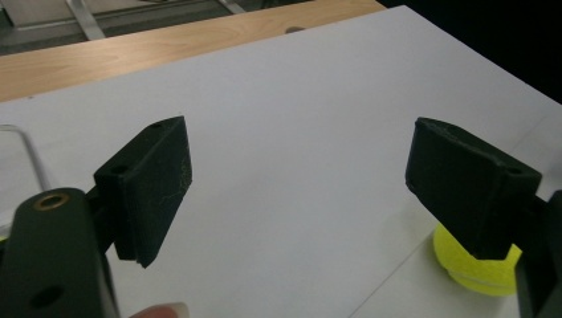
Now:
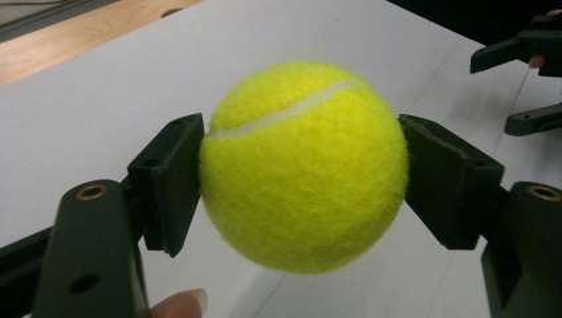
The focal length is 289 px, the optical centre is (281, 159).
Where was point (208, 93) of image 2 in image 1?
[331, 103]
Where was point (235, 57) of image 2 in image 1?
[352, 78]
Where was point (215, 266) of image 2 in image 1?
[337, 247]
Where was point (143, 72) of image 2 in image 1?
[278, 73]
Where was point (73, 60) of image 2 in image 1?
[223, 52]
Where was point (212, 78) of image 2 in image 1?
[334, 92]
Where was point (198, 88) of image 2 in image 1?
[322, 96]
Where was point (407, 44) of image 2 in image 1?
[503, 100]
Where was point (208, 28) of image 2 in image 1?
[330, 49]
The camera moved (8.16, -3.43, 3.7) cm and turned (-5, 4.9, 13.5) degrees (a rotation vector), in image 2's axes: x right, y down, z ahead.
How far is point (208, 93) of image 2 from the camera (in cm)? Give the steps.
Same point in image 1: (331, 103)
Lens distortion: small
Corrected for the turn = (331, 103) rotated by (5, -4.9, -13.5) degrees = (289, 70)
Disparity in x = 289 - 208 = 81 px
Pixels from centre = 289 - 281 = 8 px
Depth = (focal length * move right - pixels from centre * move ahead) / disparity = (289 * 8.16 - 8 * 3.7) / 81 = (2358.24 - 29.6) / 81 = 2328.64 / 81 = 28.7 cm
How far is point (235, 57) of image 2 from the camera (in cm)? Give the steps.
Same point in image 1: (352, 78)
Lens distortion: small
Corrected for the turn = (352, 78) rotated by (5, -4.9, -13.5) degrees = (304, 40)
Disparity in x = 304 - 235 = 69 px
Pixels from centre = 304 - 281 = 23 px
Depth = (focal length * move right - pixels from centre * move ahead) / disparity = (289 * 8.16 - 23 * 3.7) / 69 = (2358.24 - 85.1) / 69 = 2273.14 / 69 = 32.9 cm
